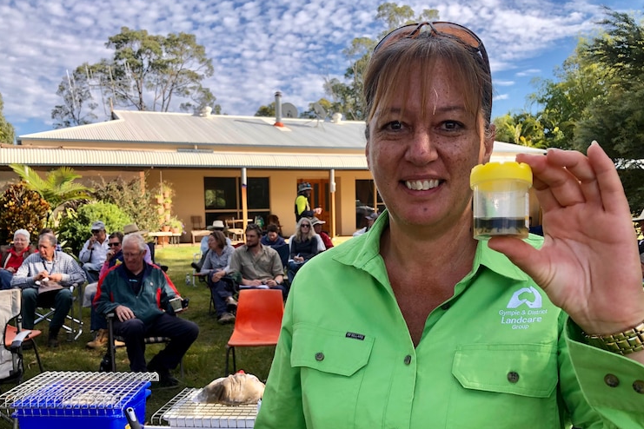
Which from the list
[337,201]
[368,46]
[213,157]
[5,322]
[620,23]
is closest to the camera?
[5,322]

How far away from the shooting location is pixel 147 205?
17.9 m

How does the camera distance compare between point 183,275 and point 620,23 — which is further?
point 183,275

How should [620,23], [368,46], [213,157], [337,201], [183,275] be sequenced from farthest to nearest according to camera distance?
[368,46], [337,201], [213,157], [183,275], [620,23]

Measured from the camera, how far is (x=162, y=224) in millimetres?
18819

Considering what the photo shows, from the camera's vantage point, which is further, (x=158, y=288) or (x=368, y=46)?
(x=368, y=46)

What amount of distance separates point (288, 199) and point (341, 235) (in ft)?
9.90

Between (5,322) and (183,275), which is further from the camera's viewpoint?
(183,275)

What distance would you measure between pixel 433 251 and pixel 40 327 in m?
8.84

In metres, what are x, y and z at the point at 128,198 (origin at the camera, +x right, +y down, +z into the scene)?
(-6.67, -0.55, 17.26)

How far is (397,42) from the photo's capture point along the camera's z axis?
4.52 ft

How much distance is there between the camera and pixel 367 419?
120 cm

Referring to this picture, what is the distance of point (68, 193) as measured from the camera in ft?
49.7

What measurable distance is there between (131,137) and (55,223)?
6915mm

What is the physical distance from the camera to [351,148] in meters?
23.1

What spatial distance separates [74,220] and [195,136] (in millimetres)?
8688

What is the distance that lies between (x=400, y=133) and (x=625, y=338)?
2.30 feet

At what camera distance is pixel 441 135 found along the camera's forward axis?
1289mm

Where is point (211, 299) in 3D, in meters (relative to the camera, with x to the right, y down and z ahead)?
(-2.10, 1.61, 9.49)

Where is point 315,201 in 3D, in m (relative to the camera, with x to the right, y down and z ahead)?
(-0.33, -0.64, 23.97)

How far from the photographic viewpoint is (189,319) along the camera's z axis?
8.85 meters

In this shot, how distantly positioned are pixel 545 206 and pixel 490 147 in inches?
17.9

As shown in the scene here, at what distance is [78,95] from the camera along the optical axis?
151ft
